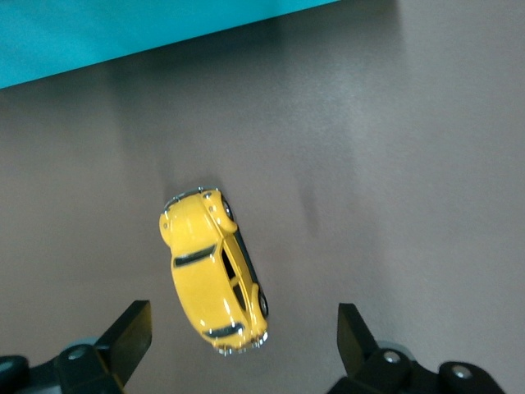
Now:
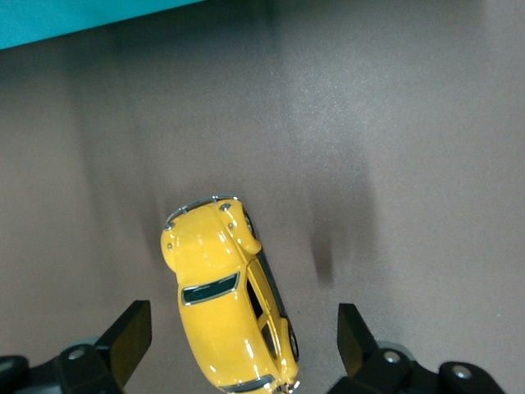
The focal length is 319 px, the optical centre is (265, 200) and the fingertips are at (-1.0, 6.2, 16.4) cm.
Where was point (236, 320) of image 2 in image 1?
[212, 278]
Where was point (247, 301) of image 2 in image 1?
[221, 265]
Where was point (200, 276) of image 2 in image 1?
[187, 247]
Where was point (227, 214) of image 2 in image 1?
[209, 201]
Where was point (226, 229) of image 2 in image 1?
[208, 212]
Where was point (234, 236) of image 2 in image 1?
[213, 218]
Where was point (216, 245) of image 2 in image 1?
[199, 224]
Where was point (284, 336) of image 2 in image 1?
[254, 296]
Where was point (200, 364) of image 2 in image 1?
[186, 312]
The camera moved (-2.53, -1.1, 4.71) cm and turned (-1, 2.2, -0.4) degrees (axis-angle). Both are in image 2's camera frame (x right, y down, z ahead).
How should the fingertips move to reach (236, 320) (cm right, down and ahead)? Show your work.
Same point in image 1: (212, 278)
Lens distortion: small
With the camera's turn undone = (212, 278) rotated by (1, -2.2, 0.4) degrees = (199, 272)
Disparity in y = 272 - 320 = -48 px
Pixels from centre = 272 - 200 = 72 px
Depth = (focal length · move down - pixels from centre · move ahead) / disparity = (319 · (-1.1) - 72 · 4.71) / (-48) = (-350.9 - 339.12) / (-48) = -690.02 / (-48) = 14.4 cm
Right of the camera = (x - centre x) · depth / focal length = (236 - 265) · 14.4 / 319 = -1.3 cm
Down from the camera = (y - centre y) · depth / focal length = (320 - 200) · 14.4 / 319 = 5.4 cm
Offset = (right, down, depth) - fingertips = (-1.3, 5.4, 14.4) - (-1.0, 6.2, 16.4) = (-0.3, -0.8, -2.0) cm
Would the fingertips close on that exact spot? yes
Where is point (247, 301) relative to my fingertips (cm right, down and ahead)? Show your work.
Same point in image 1: (221, 265)
Lens distortion: small
With the camera's turn undone = (221, 265) rotated by (1, -2.2, 0.4) degrees = (208, 259)
Disparity in y = 259 - 301 = -42 px
Pixels from centre = 259 - 200 = 59 px
Depth = (focal length · move down - pixels from centre · move ahead) / disparity = (319 · (-1.1) - 59 · 4.71) / (-42) = (-350.9 - 277.89) / (-42) = -628.79 / (-42) = 15.0 cm
Right of the camera = (x - centre x) · depth / focal length = (247 - 265) · 15.0 / 319 = -0.8 cm
Down from the camera = (y - centre y) · depth / focal length = (301 - 200) · 15.0 / 319 = 4.7 cm
Offset = (right, down, depth) - fingertips = (-0.8, 4.7, 15.0) - (-1.0, 6.2, 16.4) = (0.2, -1.5, -1.4) cm
Would the fingertips close on that exact spot? maybe
